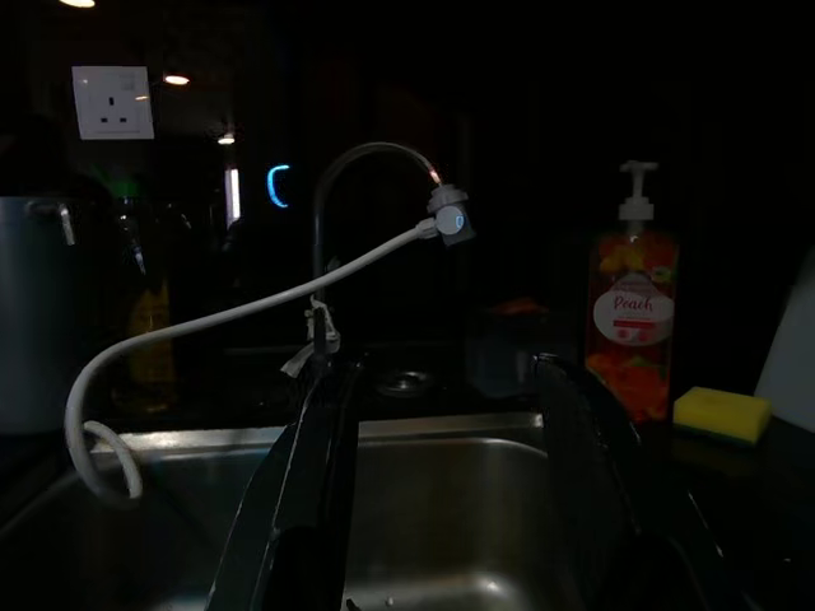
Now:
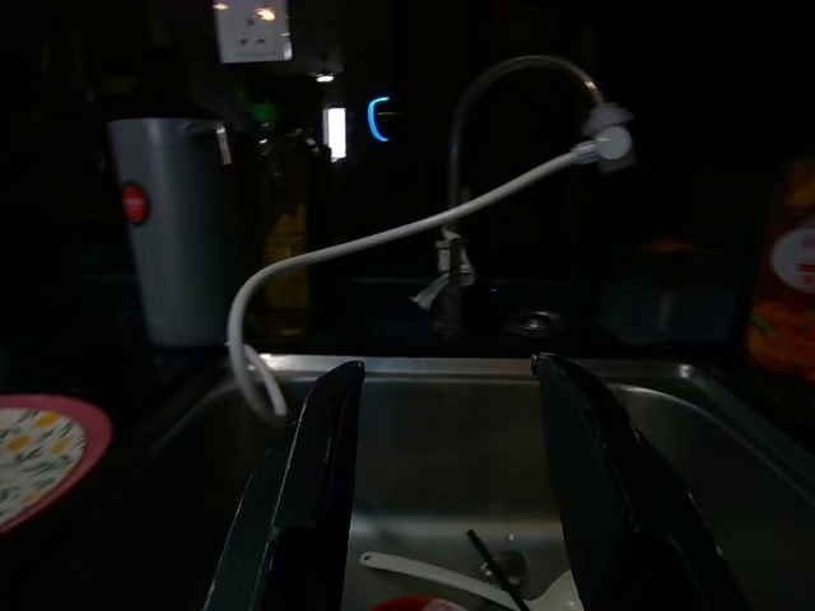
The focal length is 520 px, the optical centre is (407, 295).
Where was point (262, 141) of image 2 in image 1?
[123, 218]
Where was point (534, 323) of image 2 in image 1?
[403, 384]
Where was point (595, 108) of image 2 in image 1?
[436, 189]
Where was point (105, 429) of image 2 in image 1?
out of view
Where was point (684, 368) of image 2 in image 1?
[538, 417]
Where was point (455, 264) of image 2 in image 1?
[320, 332]
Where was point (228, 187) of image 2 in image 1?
[83, 264]
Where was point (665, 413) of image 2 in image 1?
[521, 461]
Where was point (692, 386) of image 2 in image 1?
[545, 434]
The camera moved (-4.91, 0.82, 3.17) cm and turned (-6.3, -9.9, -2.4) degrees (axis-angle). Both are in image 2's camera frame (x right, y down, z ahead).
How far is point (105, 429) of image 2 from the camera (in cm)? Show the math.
Same point in image 1: out of view, so can't triangulate
Depth ≈ 36.6 cm
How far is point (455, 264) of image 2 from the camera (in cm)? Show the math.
Same point in image 1: (320, 332)
Lens distortion: small
With the camera's turn undone = (320, 332) rotated by (6.3, 9.9, 2.4) degrees = (411, 273)
Shift in x = 411 - 455 = -44 px
Pixels from centre = 411 - 407 = 4 px
Depth = (focal length · move right - pixels from centre · move ahead) / shift = (520 · (-4.91) - 4 · 3.17) / (-44) = (-2553.2 - 12.68) / (-44) = -2565.88 / (-44) = 58.3 cm
